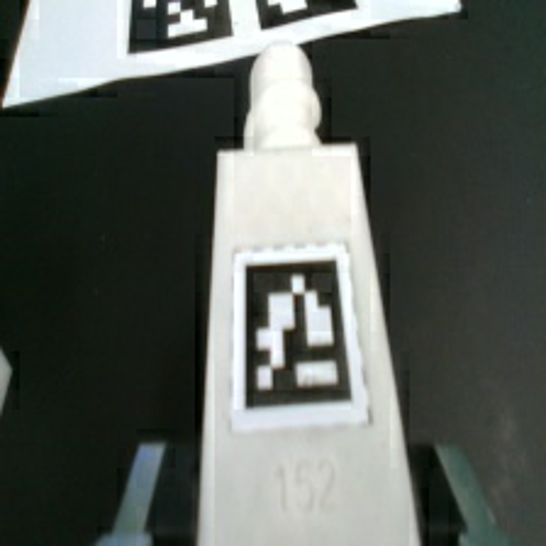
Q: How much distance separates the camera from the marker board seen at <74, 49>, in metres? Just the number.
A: 0.179
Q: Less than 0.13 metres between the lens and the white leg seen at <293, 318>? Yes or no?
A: Yes
